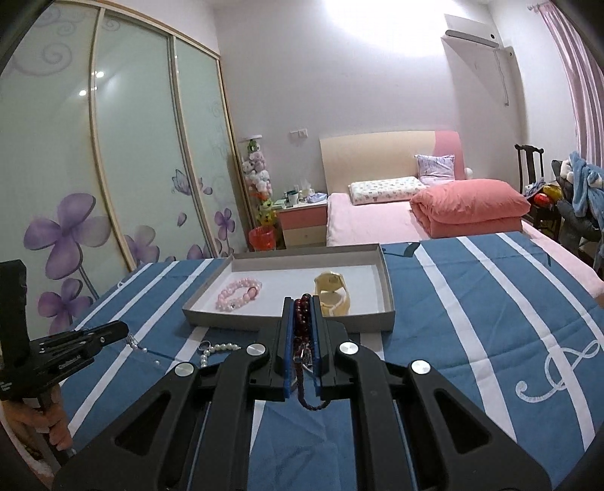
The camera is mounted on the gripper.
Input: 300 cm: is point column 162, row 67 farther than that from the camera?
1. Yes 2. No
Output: 2
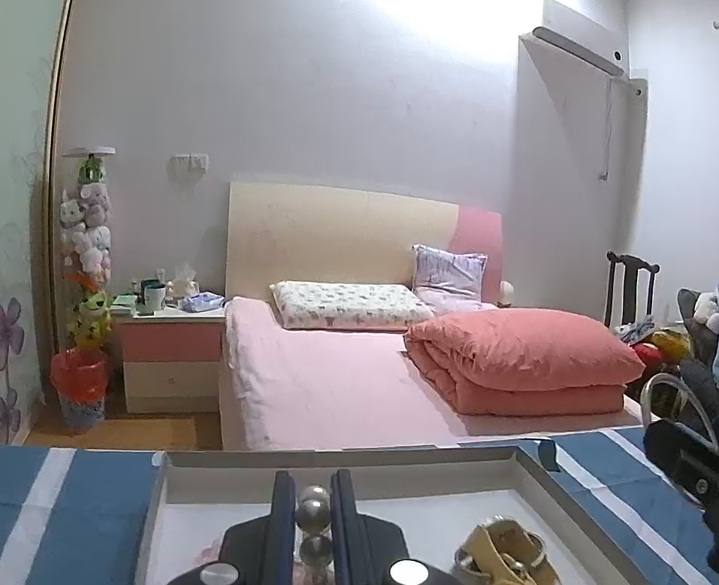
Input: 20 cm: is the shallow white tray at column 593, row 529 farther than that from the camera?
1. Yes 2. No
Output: 1
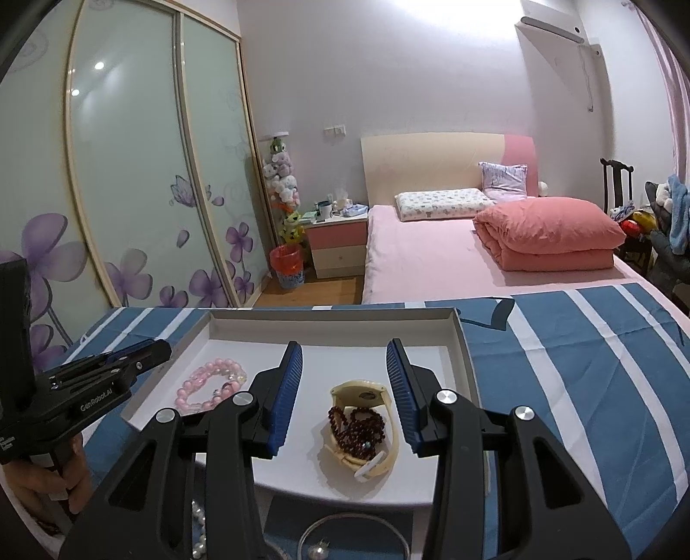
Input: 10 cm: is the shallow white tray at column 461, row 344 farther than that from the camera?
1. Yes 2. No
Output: 1
